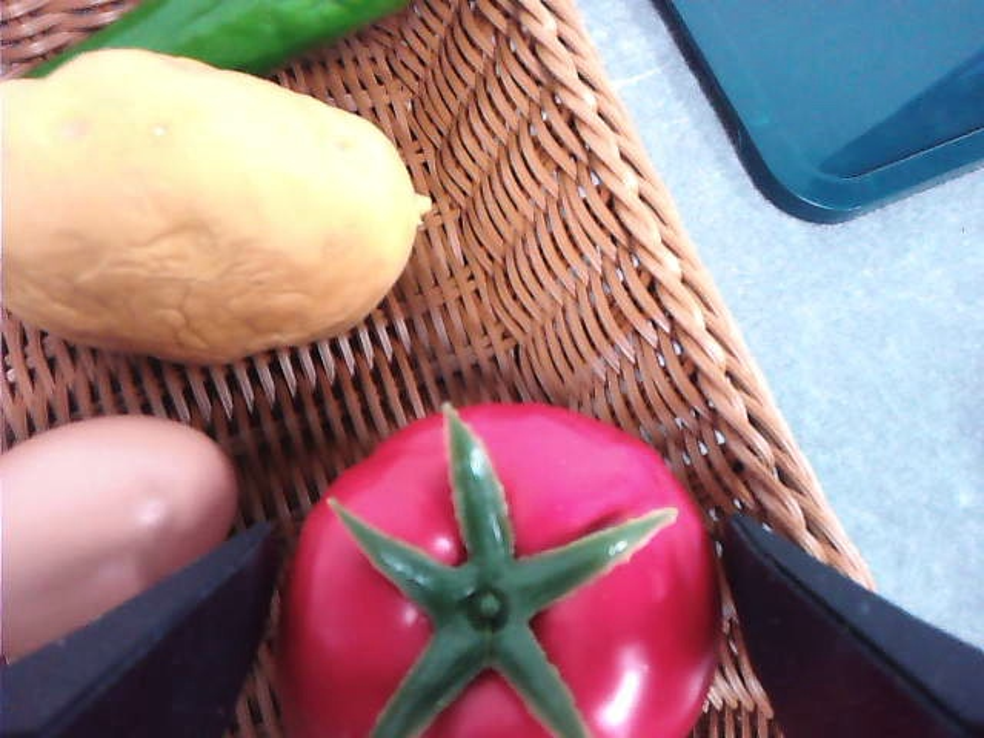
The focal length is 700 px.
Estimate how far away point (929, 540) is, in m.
0.203
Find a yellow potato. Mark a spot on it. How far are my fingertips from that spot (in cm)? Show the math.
Where the fingertips would meet: at (509, 537), depth ≈ 12.3 cm
Yellow potato: at (203, 216), depth ≈ 13.5 cm
Forward = object depth - fingertip depth = 13.5 - 12.3 = 1.2 cm
Right of the fingertips ≈ -5.9 cm
Down from the fingertips ≈ -5.9 cm
Straight-line distance = √(forward² + right² + down²) = √(1.2² + (-5.9)² + (-5.9)²) = 8.4 cm
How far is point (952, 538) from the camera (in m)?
0.204
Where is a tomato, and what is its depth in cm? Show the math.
Pixel: (626, 637)
Opposite edges: (291, 571), (714, 571)
Apparent size = 714 - 291 = 423 px
True size ≈ 7.2 cm
Depth = focal length · true size / apparent size = 700 · 7.2 / 423 = 11.9 cm
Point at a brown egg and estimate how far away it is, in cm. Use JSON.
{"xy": [111, 500], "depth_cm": 13.7}
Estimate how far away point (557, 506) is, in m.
0.116
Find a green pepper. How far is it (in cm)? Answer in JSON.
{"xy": [251, 37], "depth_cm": 17.2}
